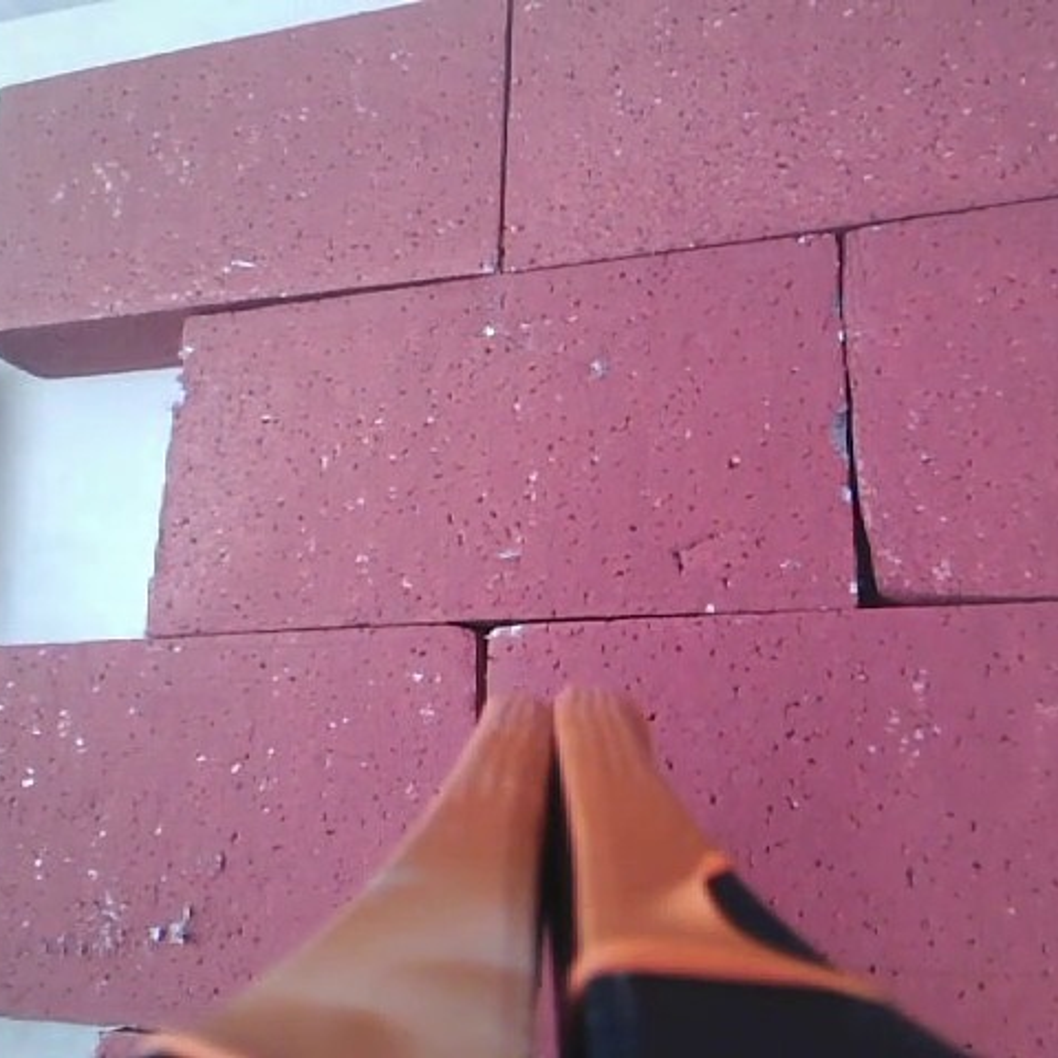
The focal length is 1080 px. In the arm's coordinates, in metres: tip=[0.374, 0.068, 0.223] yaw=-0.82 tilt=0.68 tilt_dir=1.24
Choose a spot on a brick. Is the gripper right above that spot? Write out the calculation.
Brick: at (999, 805)
Going straight down, the gripper lands at: (794, 754)
Error right in the image ≈ 0.051 m
Error up in the image ≈ -0.011 m
Image right, in the arm's axes = (cos(yaw), sin(yaw)) = (cos(-0.82), sin(-0.82)) = (0.682, -0.731)
Image up, in the arm's axes = (-sin(yaw), cos(yaw)) = (0.731, 0.682)
Move = error right * image right + error up * image up = 0.051 * (0.682, -0.731) + (-0.011) * (0.731, 0.682) = (0.027, -0.045) m
Target = tip + move = (0.374, 0.068) + (0.027, -0.045) = (0.401, 0.023) m
Distance to move = sqrt(0.027^2 + (-0.045)^2) = 0.052 m
Lined up (within 0.02 m)? 0.052 >= 0.02, so no
